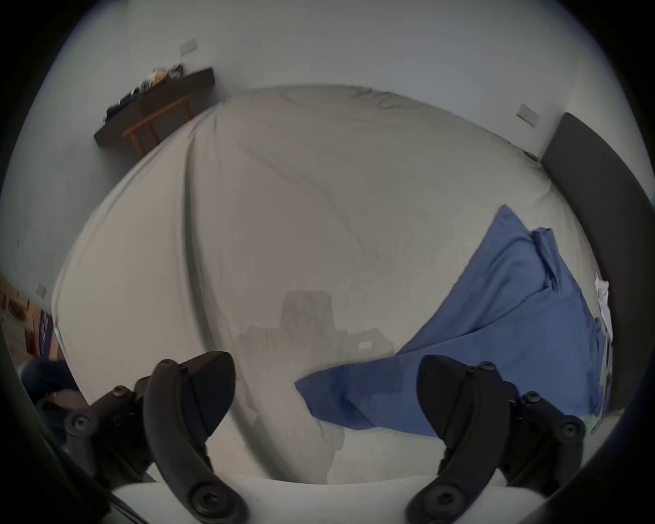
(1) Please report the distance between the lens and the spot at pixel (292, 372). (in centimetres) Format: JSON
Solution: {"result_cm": 16.2}
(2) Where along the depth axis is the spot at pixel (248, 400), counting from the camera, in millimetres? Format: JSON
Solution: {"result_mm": 147}
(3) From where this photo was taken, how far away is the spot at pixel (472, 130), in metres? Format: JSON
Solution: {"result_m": 0.599}
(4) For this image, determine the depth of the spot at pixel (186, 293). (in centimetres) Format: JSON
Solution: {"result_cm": 19.2}
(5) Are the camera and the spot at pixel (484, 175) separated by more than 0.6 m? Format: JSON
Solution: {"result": false}
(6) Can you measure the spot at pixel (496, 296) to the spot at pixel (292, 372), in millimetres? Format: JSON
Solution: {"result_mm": 274}
